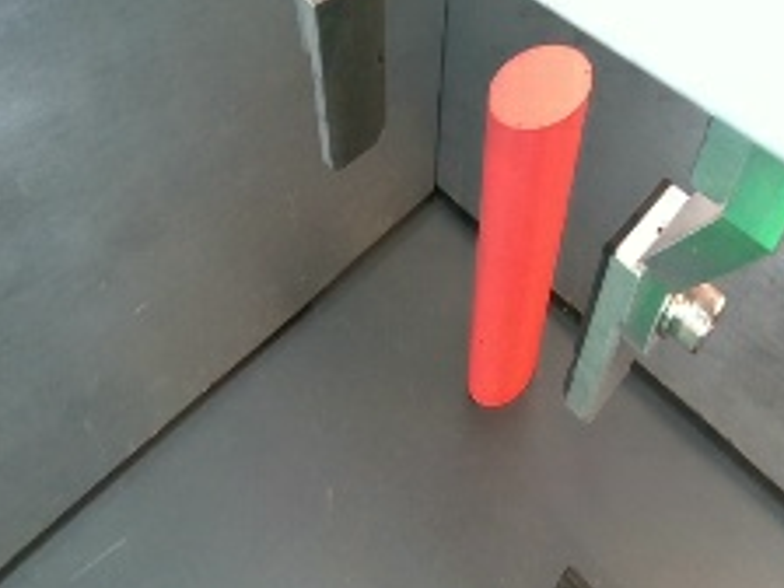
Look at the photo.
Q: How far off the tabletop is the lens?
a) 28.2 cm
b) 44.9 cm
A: a
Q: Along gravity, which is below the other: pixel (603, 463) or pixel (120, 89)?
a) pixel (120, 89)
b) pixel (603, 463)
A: b
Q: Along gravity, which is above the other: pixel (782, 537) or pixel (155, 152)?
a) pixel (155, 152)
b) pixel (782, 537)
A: a
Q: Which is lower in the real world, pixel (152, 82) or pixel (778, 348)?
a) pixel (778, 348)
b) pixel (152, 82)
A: a
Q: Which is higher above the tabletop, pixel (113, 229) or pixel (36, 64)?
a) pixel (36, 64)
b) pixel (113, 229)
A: a
